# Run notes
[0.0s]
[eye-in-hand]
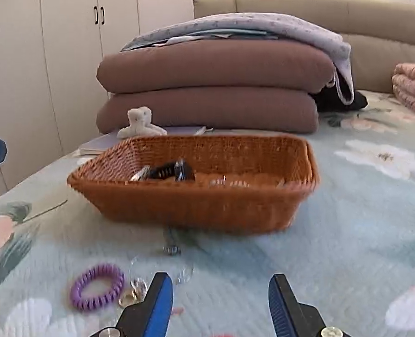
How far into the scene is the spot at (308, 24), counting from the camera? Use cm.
92.5

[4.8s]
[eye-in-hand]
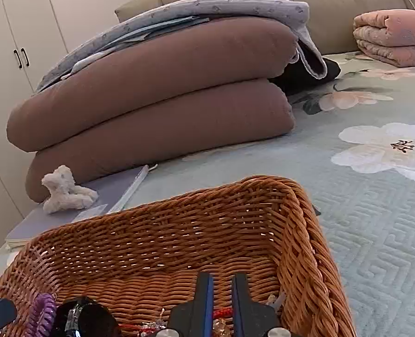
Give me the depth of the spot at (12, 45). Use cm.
125.3

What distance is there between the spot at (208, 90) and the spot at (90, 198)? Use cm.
26.9

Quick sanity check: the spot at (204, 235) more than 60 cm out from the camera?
no

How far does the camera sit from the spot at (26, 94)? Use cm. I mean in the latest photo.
134.6

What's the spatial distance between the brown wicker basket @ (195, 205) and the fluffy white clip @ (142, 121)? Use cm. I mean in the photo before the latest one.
40.1

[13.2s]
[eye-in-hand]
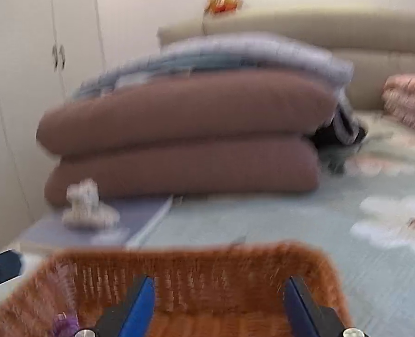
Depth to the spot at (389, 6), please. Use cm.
129.4

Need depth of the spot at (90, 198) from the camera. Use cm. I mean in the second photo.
43.4

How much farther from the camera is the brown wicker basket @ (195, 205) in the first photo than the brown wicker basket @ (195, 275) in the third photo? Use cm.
3.8

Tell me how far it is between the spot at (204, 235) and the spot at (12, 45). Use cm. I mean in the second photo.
171.6

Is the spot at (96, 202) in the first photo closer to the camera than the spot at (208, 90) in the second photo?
yes

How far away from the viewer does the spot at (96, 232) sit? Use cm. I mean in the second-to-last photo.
25.5

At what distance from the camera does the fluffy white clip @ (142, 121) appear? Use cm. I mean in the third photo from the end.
63.0

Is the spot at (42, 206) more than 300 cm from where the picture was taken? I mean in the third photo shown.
no

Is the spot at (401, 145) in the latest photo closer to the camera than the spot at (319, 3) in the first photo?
yes

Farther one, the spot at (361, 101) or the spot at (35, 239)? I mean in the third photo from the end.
spot at (361, 101)

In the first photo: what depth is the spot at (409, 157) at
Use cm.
48.3

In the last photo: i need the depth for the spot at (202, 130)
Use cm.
51.0

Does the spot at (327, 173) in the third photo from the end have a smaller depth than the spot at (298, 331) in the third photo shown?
no

